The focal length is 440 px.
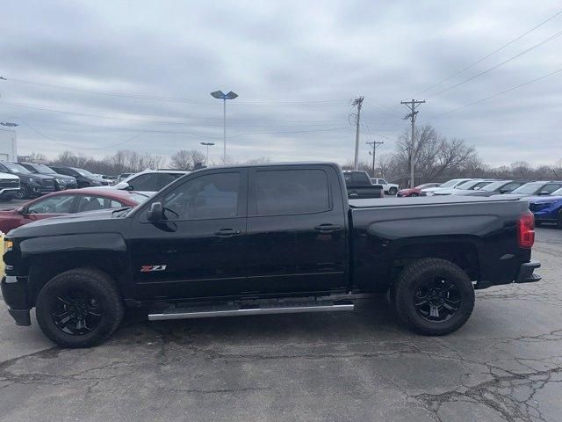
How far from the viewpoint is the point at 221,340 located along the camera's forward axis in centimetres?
489

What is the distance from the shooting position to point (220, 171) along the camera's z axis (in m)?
4.94

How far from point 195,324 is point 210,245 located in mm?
1243

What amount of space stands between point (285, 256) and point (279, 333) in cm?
99

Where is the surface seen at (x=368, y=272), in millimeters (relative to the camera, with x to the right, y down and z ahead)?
(955, 667, 4863)

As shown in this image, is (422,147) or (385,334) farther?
(422,147)

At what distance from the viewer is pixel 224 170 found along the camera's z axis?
4941 mm

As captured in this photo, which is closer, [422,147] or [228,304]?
[228,304]

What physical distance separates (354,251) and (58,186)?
76.8 feet

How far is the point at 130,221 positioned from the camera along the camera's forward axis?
4.73 meters

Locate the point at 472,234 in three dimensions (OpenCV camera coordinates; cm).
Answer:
(209, 25, 486)

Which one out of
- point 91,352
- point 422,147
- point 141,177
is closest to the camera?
point 91,352

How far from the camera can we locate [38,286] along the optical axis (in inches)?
188

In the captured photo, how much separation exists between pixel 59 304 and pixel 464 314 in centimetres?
434

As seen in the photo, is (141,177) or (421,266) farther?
(141,177)

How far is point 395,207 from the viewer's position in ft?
16.0

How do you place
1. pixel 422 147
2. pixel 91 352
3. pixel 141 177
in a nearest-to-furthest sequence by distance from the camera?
pixel 91 352, pixel 141 177, pixel 422 147

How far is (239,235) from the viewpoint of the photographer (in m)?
4.70

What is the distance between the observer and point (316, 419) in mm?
3314

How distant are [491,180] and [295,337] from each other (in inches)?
1011

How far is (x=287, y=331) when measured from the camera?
5.17m

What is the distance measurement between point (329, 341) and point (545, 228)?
1413cm

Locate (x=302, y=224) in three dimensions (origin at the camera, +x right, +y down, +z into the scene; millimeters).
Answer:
(230, 145, 4746)
